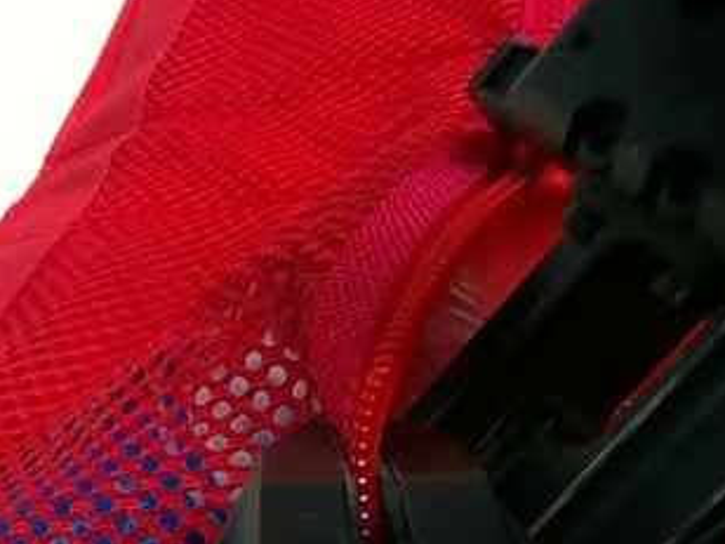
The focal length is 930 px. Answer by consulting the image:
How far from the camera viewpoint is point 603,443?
0.101 metres

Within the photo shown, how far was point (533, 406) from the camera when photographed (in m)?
0.111

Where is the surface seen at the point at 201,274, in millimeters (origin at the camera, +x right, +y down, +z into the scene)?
(-28, 1, 160)

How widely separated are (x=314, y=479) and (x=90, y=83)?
0.664 feet

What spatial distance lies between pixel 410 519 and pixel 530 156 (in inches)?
2.60

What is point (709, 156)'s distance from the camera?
0.298 ft

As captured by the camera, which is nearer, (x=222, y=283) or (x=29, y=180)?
(x=222, y=283)

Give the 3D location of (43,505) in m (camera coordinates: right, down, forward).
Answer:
(-0.040, 0.029, 0.111)

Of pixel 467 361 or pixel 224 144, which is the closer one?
pixel 467 361

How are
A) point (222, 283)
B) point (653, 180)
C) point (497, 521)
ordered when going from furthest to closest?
1. point (222, 283)
2. point (653, 180)
3. point (497, 521)

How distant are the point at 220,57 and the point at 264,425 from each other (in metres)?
0.136

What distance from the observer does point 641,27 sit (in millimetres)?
99

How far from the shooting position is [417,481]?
0.075 m

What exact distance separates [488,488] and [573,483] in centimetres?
3.0

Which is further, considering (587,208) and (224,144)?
(224,144)

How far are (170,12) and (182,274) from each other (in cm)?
11.2

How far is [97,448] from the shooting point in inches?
4.51

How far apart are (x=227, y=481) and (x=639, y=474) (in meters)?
0.045

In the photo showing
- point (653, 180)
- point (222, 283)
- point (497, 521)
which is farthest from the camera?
point (222, 283)

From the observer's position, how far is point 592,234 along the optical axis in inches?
4.11

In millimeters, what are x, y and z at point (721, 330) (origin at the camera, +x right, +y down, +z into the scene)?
(35, 6, 96)

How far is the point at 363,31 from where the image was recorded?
0.212 m

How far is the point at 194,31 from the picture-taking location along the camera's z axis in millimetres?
234
